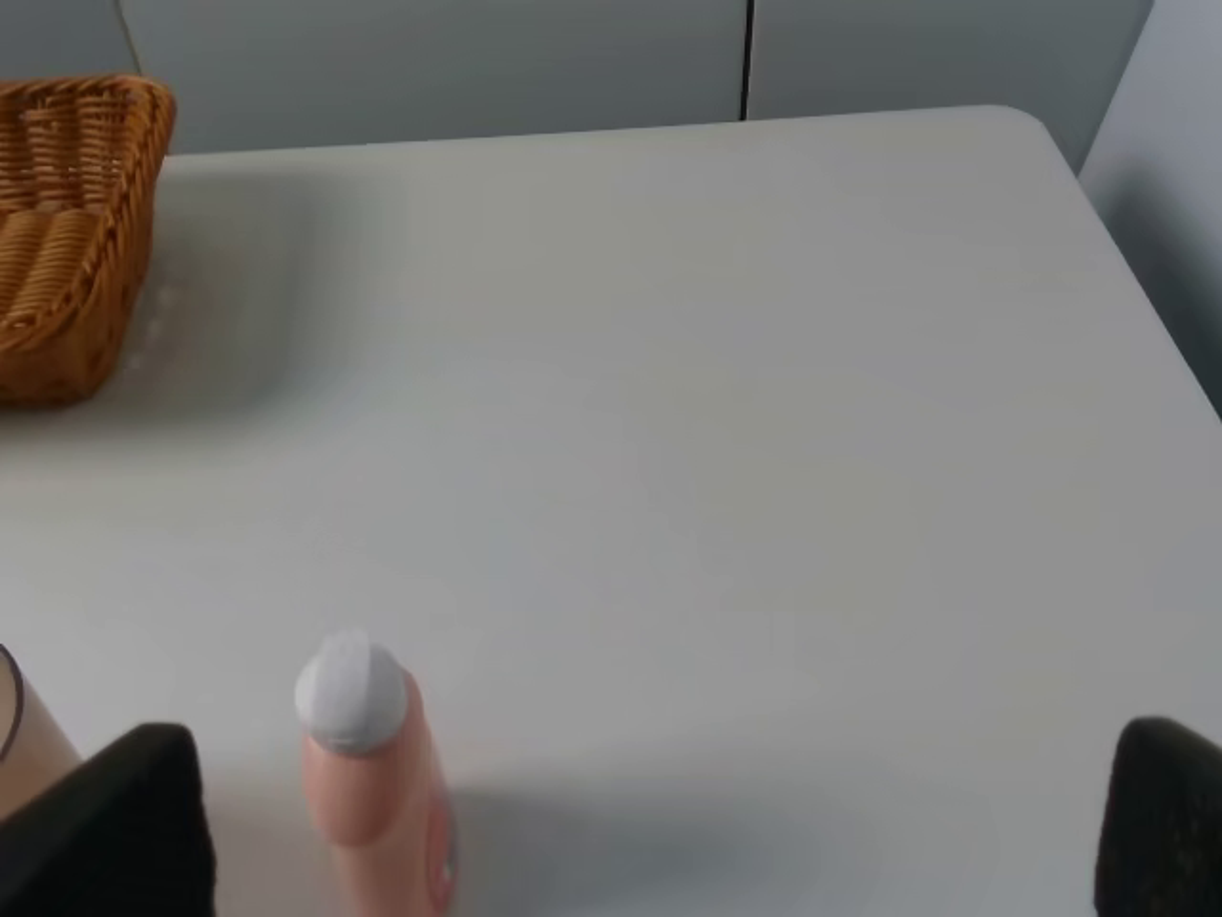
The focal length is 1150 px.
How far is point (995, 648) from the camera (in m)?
0.429
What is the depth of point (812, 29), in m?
0.750
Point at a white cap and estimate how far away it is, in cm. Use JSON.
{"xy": [352, 688], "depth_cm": 30.2}
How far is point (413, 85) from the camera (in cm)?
77.2
